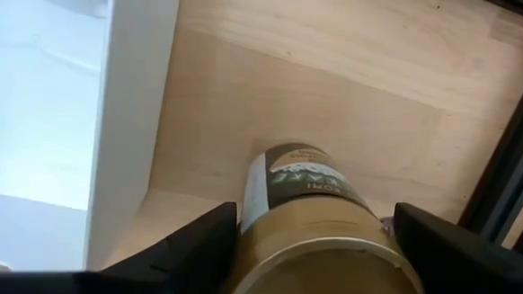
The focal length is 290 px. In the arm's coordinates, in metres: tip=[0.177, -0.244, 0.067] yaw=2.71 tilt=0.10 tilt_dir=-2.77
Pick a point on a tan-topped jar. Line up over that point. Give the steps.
Tan-topped jar: pixel (314, 235)
Going straight down, the gripper lands at: (318, 212)
Offset right in the image ≈ -0.008 m
Offset up in the image ≈ 0.012 m (as if seen from straight overhead; perspective puts the point's pixel below the landing spot)
Image right, in the arm's axes = (cos(yaw), sin(yaw)) = (cos(2.71), sin(2.71)) = (-0.908, 0.418)
Image up, in the arm's axes = (-sin(yaw), cos(yaw)) = (-0.418, -0.908)
Move = offset right * image right + offset up * image up = -0.008 * (-0.908, 0.418) + 0.012 * (-0.418, -0.908) = (0.002, -0.014) m
Goal = tip + move = (0.177, -0.244) + (0.002, -0.014) = (0.179, -0.258) m
Distance to move = sqrt(0.002^2 + (-0.014)^2) = 0.014 m
Already lined up (within 0.02 m)? 0.014 < 0.02, so yes
